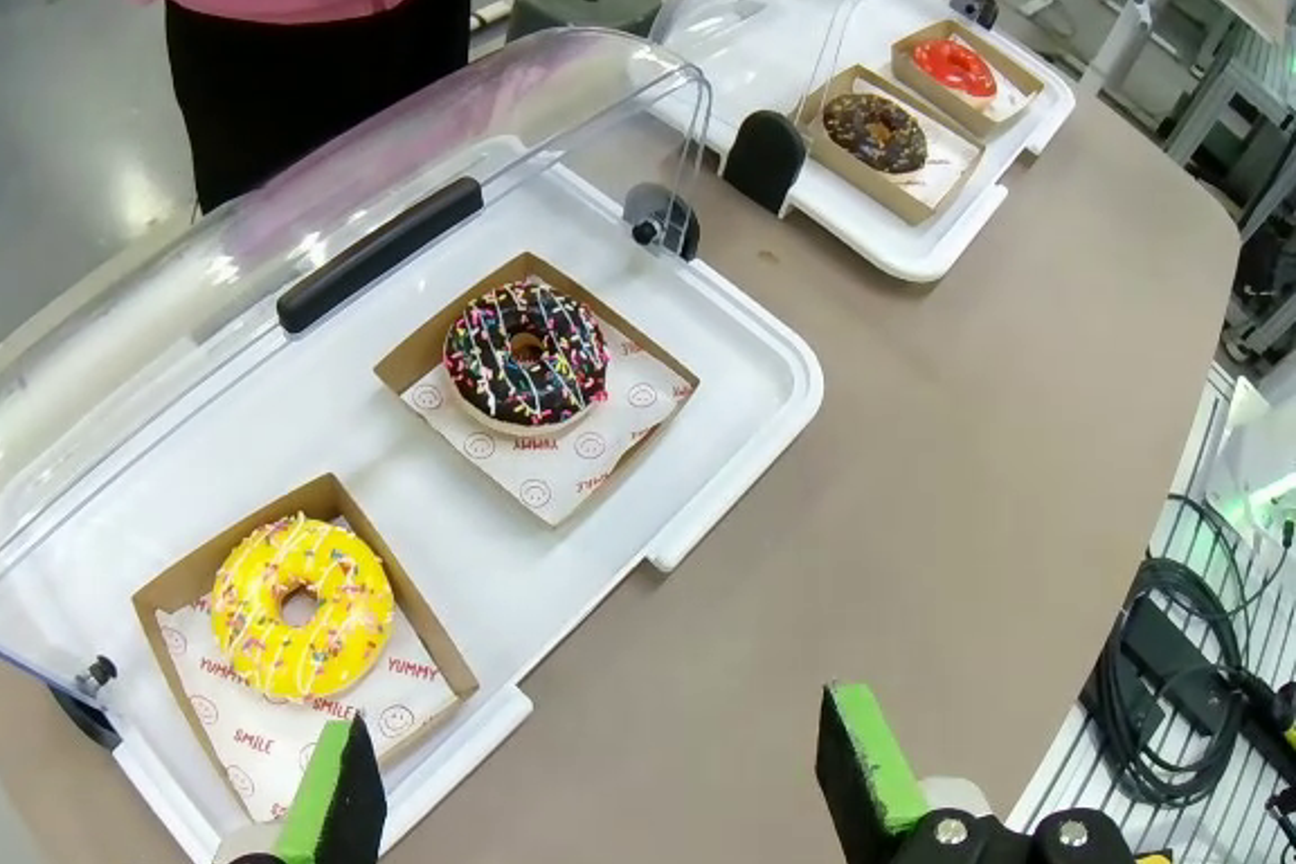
Going left to right through the image, is the yellow donut located at [313, 660] the first of the sprinkled chocolate donut located at [527, 356] and the yellow donut located at [313, 660] you would count? yes
If the robot kept only the left half of the image, would the yellow donut located at [313, 660] still be visible? yes
